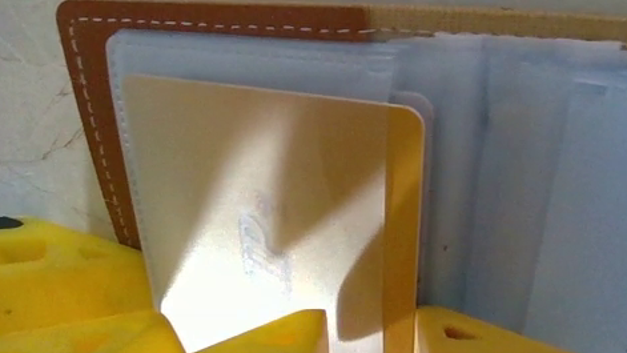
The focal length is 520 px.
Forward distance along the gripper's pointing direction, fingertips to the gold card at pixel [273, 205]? 0.2 in.
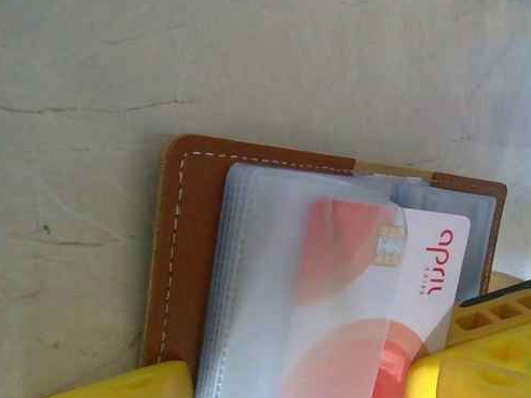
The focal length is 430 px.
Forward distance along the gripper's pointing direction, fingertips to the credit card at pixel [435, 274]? 1.4 in.
